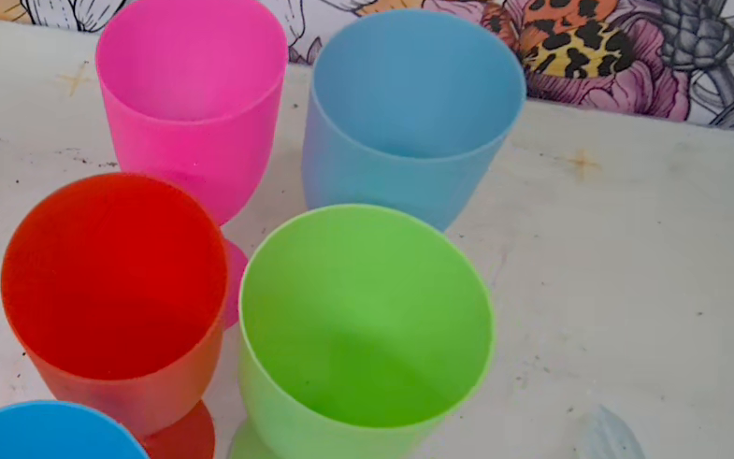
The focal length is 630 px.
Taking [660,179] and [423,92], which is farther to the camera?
[660,179]

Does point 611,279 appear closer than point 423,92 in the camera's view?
No

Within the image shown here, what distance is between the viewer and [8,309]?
0.624 ft

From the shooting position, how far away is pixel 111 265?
245 millimetres

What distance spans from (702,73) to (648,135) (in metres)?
0.054

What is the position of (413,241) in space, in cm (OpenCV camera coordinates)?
(1.4, 0.6, 25.1)

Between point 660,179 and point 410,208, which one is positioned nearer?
point 410,208

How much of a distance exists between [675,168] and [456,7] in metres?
0.183

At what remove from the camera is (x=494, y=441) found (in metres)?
0.387

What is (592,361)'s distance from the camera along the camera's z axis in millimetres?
433

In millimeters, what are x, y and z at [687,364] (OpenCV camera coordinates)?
(179, 80, 446)

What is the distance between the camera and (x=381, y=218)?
0.248 m

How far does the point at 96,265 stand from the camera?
0.240 meters

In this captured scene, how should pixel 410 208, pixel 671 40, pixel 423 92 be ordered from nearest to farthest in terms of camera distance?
1. pixel 410 208
2. pixel 423 92
3. pixel 671 40

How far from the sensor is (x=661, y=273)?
48.2 centimetres

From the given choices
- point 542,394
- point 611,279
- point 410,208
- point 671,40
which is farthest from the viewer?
point 671,40

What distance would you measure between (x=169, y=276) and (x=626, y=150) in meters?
0.385

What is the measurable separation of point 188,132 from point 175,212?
0.035 meters

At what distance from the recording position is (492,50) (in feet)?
1.014

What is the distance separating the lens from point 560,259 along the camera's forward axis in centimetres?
47.3

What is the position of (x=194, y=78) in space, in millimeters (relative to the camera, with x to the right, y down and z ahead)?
(-87, -70, 318)

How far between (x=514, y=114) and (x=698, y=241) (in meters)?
0.268

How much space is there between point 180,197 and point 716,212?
1.334ft
